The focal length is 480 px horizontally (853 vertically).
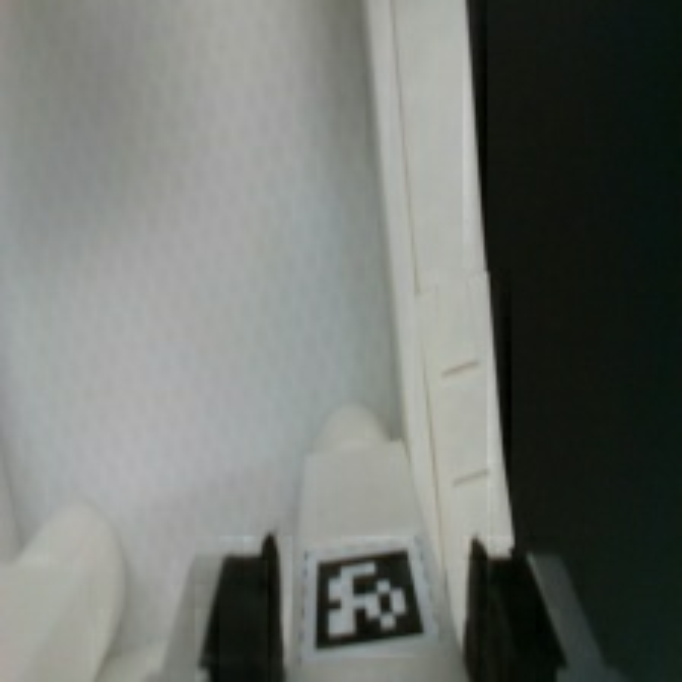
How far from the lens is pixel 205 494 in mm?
177

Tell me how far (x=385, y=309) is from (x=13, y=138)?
0.130m

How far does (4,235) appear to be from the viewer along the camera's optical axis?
16.5cm

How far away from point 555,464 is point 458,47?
0.097 m

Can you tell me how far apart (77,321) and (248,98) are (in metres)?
0.074

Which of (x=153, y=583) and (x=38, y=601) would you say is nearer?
(x=38, y=601)

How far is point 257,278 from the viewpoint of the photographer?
0.170 m

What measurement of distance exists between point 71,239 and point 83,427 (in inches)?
1.50

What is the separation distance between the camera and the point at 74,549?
0.160m

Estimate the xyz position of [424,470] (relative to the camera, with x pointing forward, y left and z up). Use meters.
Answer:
(0.151, -0.025, -0.024)

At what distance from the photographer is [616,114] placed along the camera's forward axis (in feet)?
0.554

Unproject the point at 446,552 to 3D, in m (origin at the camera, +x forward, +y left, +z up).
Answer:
(0.154, -0.032, -0.039)

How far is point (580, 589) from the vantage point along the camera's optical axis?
0.612ft

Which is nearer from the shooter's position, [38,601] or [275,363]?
[38,601]

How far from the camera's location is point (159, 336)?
171 mm

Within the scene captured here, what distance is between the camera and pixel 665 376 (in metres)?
0.179

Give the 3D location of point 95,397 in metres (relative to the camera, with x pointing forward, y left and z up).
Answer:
(0.172, 0.089, -0.012)

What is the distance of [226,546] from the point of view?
18.0cm

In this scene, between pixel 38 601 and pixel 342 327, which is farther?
pixel 342 327

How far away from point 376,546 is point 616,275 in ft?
0.387
